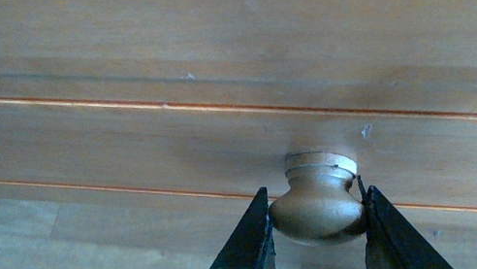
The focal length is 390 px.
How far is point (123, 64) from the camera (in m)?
0.065
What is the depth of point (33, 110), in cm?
7.9
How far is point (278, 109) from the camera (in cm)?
7.5
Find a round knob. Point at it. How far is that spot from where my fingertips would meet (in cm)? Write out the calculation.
Where the fingertips would meet: pixel (307, 198), depth: about 10.0 cm
Round knob: pixel (318, 213), depth: about 8.3 cm
Ahead = object depth - fingertip depth = 8.3 - 10.0 = -1.7 cm
Right of the fingertips: about 0.1 cm
Down from the fingertips: about -0.1 cm
Distance = sqrt(ahead^2 + right^2 + down^2) = sqrt((-1.7)^2 + 0.1^2 + (-0.1)^2) = 1.7 cm
